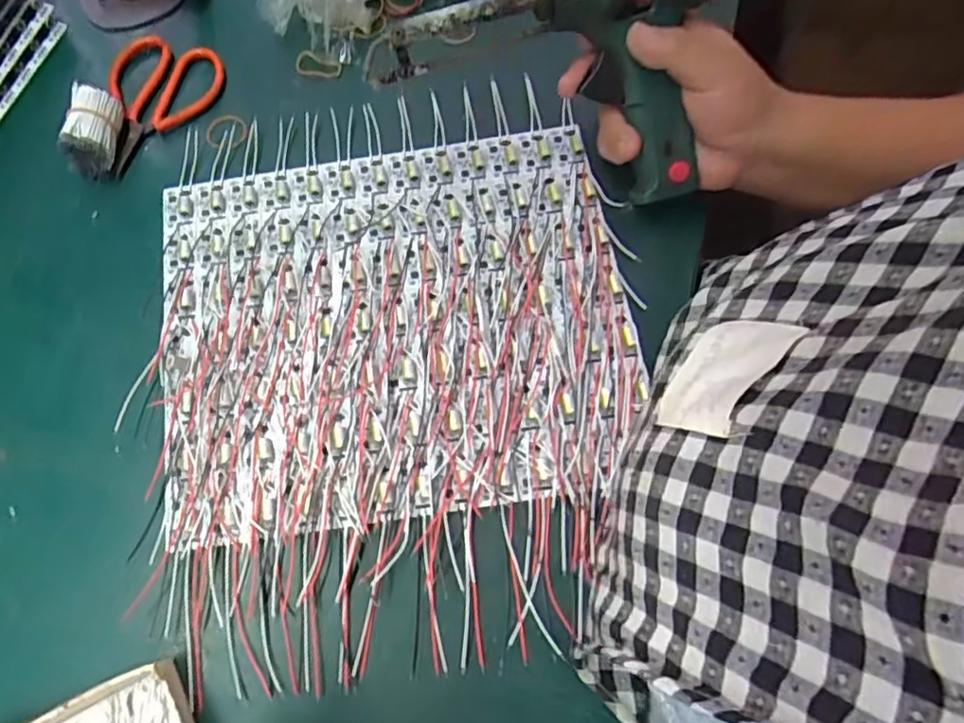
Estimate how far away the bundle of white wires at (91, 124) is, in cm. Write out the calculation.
Endpoints: (105, 90), (82, 173)
Physical span ≈ 6.1 cm
Span in pixels = √((105 - 82)² + (173 - 90)²) = 86 px
Focal length ≈ 590 px
Distance from the camera = focal length × physical span / span in pixels = 590 × 6.1 / 86 = 41.8 cm
